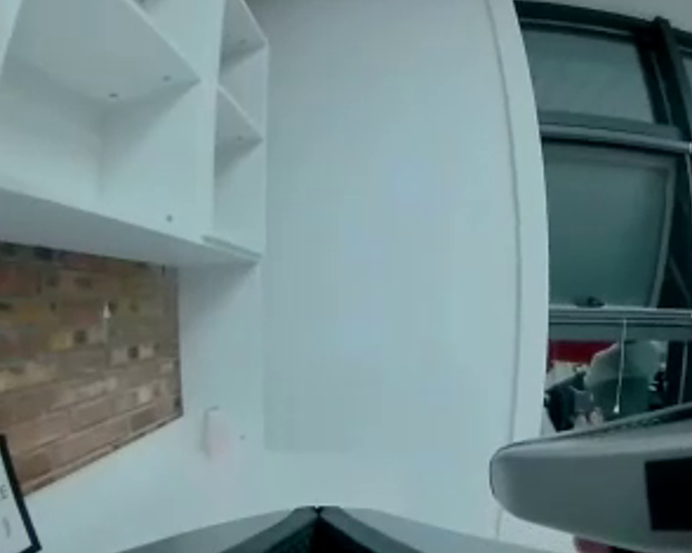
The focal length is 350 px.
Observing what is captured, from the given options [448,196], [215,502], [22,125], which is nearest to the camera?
[22,125]

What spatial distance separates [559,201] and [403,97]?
856 mm

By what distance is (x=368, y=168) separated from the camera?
3.853 feet

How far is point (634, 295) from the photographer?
1.49 meters

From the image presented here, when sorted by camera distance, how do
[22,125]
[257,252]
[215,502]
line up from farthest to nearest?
[257,252] > [215,502] > [22,125]

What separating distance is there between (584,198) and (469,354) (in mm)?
1006

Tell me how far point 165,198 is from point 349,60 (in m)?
0.95

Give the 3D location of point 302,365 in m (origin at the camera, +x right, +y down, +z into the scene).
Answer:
(-0.142, 0.294, 1.140)

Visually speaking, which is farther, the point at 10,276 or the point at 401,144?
the point at 401,144

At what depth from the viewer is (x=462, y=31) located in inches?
46.96

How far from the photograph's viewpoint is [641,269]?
4.876ft

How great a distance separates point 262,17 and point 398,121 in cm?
72.8

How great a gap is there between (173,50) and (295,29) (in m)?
0.94

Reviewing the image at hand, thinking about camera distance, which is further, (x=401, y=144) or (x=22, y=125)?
(x=401, y=144)

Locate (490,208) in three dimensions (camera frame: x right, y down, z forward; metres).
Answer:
(0.464, -0.226, 1.128)

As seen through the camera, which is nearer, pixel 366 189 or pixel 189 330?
pixel 189 330

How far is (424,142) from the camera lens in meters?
1.17

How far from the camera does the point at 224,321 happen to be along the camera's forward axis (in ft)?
2.87

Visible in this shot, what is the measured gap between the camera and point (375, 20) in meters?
1.23

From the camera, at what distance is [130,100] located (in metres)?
0.62

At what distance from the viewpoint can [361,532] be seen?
0.08 meters

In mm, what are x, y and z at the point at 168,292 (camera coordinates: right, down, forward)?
(-507, 37, 946)

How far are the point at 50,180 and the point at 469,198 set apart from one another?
1.10 meters
